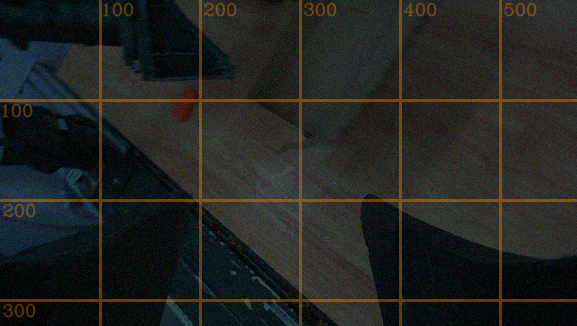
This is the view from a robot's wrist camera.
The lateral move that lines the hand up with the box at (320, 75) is 51 millimetres right.
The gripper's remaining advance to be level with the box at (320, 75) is 260 millimetres.
